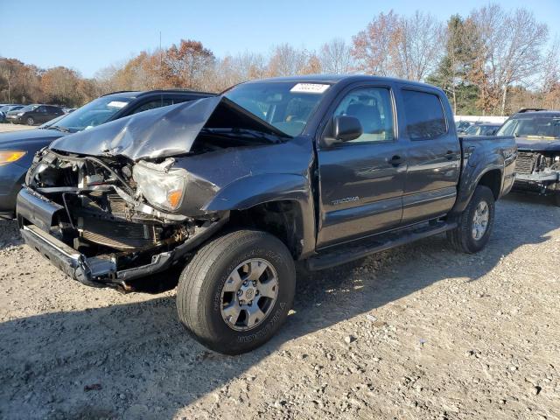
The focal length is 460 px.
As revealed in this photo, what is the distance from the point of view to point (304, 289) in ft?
14.0

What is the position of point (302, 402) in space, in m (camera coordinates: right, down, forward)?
(0.13, 1.12, 2.65)

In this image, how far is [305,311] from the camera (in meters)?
3.81

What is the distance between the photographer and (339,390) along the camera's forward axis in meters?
2.78

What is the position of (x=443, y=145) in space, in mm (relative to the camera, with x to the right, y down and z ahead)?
(1692, -667, 4723)

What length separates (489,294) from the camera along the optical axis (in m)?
4.38

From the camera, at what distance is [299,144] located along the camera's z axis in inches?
133

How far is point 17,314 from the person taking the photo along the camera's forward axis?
3.50m

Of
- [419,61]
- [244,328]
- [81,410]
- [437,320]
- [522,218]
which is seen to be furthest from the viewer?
[419,61]

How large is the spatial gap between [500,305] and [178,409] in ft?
9.91

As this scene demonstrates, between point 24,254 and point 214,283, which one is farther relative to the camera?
point 24,254

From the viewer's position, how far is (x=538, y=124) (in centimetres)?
992

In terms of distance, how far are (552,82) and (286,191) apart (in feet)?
139

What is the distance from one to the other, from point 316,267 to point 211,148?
4.01 feet

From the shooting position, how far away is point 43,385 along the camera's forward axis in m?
2.66

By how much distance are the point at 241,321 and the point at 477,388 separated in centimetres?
157

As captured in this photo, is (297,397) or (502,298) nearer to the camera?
(297,397)

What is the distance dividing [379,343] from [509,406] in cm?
92

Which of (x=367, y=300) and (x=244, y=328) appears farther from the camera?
(x=367, y=300)

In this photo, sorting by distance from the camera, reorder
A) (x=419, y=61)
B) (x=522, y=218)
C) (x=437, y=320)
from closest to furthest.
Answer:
(x=437, y=320), (x=522, y=218), (x=419, y=61)

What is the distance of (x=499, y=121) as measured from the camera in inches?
1009

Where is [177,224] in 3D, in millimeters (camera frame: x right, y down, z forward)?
(-673, 95, 2982)

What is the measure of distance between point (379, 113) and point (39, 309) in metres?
3.31
